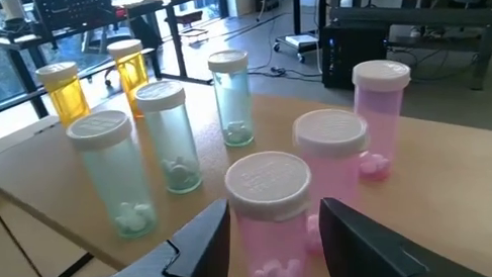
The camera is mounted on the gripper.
(1) The gripper's maximum opening is 1 centimeter. Is the white cap near (268,176) narrow enough to go between the fingers?
Solution: No.
(2) Down or up in the picture: which way must the white cap near (268,176) go to end up at the pink medicine bottle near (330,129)?
Solution: up
